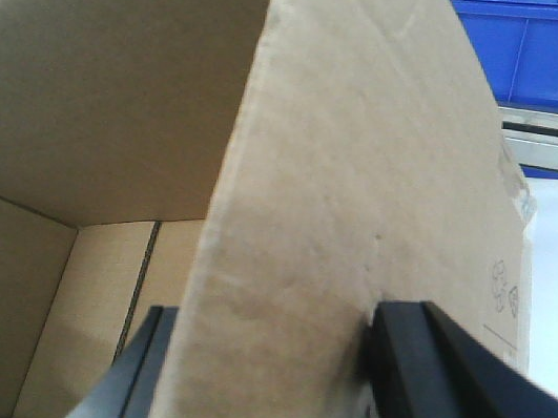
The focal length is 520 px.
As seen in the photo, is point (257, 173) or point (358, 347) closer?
point (257, 173)

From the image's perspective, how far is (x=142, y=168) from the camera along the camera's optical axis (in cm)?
33.0

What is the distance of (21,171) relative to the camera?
355 millimetres

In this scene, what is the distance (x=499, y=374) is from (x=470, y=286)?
0.314 feet

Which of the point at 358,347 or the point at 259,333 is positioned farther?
the point at 358,347

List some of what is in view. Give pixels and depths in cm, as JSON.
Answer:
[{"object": "box", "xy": [368, 119], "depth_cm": 10.9}, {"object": "silvery metal rail", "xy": [557, 142], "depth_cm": 78.4}]

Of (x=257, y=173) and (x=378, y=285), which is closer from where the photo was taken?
(x=257, y=173)

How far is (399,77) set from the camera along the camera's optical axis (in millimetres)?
123

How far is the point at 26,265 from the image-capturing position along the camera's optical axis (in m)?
0.42

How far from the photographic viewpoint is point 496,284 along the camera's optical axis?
20.5cm

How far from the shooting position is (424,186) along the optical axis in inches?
5.33

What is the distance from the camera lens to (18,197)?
395 mm

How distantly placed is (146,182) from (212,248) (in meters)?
0.28

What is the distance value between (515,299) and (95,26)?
0.21 meters

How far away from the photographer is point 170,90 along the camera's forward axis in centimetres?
20.6

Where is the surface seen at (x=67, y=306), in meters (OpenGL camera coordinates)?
(-0.172, -0.079, -0.429)

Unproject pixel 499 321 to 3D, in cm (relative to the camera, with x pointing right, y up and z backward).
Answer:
(9.2, -4.7, -21.7)

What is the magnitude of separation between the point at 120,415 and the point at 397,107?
0.09m
